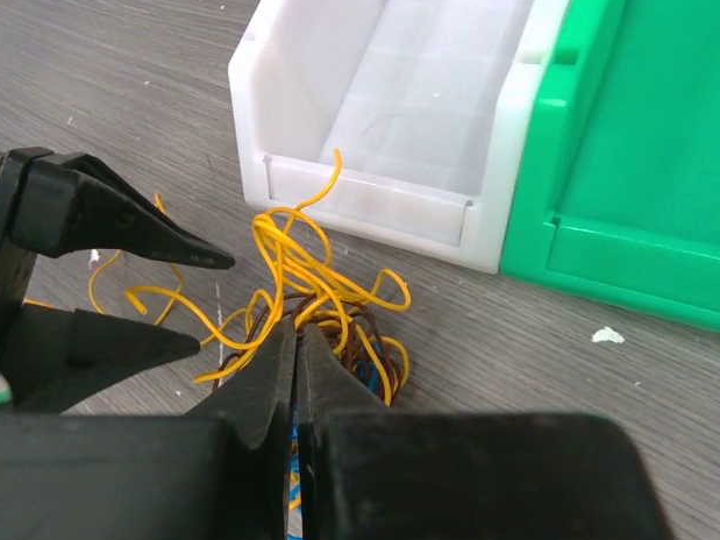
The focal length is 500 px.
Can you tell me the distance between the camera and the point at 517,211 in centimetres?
17.9

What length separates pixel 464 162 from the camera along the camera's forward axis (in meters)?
0.244

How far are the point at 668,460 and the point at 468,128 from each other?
6.24 inches

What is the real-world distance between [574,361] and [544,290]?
0.030 meters

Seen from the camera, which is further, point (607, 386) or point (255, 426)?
point (607, 386)

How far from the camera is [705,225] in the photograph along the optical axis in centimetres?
20.7

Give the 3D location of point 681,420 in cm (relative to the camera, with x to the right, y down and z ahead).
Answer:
(11.3, 5.4, 19.0)

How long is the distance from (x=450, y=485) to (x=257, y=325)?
22.4 centimetres

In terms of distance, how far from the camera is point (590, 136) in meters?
0.231

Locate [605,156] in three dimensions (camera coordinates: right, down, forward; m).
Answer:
(0.104, -0.048, 0.226)

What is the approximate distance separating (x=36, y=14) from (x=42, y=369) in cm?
40.2

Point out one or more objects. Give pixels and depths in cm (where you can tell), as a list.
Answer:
- cables (320,295)
- white bin (376,210): 20.8 cm

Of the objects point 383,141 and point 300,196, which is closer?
point 300,196

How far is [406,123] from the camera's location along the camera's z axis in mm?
260

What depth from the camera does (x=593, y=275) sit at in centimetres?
17.9

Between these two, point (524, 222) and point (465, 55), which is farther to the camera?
point (465, 55)

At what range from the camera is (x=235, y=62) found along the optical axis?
203 mm

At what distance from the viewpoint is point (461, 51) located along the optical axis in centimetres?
26.4
